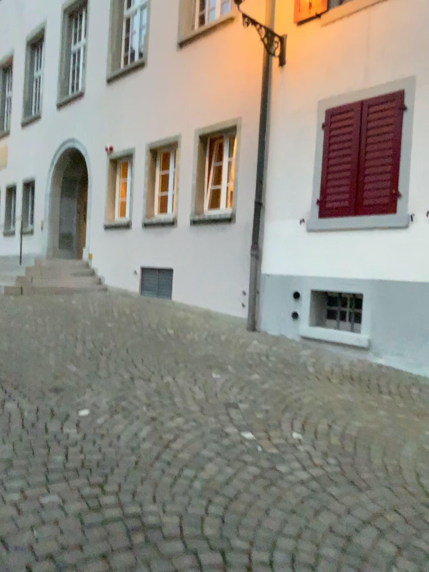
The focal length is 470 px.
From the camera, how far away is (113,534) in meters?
2.12

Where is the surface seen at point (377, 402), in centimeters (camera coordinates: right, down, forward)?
(149, 111, 431)

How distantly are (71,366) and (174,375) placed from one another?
107 cm

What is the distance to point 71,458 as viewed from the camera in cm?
283

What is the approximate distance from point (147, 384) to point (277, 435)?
1.47m

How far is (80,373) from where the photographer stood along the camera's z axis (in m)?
4.64

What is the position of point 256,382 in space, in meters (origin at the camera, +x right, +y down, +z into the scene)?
(0.43, 1.02, 4.72)

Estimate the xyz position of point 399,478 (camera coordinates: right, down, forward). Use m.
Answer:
(1.14, 1.21, 2.89)

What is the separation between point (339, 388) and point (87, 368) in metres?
2.54

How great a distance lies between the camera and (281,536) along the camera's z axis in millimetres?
2221

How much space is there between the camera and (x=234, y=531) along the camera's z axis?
7.30 feet

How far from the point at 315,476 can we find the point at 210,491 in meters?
0.69

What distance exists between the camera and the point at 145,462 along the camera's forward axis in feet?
9.36

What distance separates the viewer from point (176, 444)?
3.15 metres

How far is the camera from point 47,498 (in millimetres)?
2363

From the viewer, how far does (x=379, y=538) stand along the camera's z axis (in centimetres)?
227
